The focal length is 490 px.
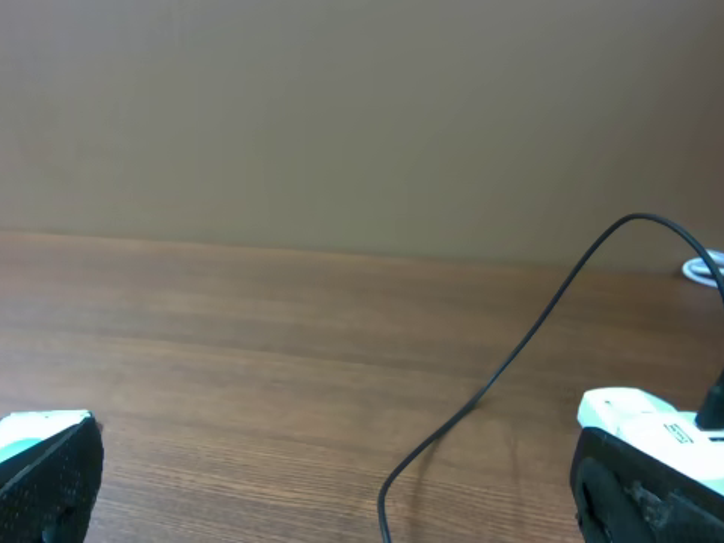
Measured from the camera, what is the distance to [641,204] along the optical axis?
57.3 centimetres

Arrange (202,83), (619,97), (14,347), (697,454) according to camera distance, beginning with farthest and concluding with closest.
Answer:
(202,83), (619,97), (14,347), (697,454)

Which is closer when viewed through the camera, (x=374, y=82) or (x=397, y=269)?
(x=374, y=82)

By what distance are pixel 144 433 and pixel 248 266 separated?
279 millimetres

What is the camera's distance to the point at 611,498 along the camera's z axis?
0.276ft

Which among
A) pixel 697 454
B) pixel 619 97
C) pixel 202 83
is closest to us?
pixel 697 454

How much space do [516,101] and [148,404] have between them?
47.2 cm

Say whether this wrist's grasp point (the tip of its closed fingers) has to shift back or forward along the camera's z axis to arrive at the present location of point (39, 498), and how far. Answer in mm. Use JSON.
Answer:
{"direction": "back", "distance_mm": 22}

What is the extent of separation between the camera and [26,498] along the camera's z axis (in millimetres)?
70

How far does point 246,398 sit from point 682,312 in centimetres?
44.3

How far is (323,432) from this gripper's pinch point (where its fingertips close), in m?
0.267

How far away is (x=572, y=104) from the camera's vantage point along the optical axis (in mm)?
535

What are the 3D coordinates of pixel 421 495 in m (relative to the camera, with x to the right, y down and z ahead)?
(0.036, 0.138, 0.303)

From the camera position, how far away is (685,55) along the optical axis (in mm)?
501

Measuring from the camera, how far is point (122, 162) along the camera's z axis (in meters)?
0.623

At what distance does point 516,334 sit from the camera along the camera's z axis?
0.471 m

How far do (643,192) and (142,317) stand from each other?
0.561 m

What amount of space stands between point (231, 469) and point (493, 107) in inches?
17.71

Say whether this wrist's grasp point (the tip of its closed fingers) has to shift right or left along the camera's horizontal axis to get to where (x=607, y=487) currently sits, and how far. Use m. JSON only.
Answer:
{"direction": "right", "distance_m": 0.047}

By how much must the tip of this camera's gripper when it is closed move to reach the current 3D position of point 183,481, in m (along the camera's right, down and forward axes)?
(-0.109, 0.099, 0.210)

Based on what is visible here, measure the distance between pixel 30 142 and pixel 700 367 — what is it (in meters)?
0.797

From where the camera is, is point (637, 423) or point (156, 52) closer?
point (637, 423)

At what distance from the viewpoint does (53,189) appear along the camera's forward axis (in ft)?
2.136

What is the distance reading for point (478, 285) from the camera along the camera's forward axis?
55.6 centimetres

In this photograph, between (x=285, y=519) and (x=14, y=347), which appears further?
(x=14, y=347)

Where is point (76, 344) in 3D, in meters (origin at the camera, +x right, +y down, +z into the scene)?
(-0.262, 0.067, 0.434)

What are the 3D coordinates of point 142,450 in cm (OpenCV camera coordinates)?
(-15.0, 12.2, 32.6)
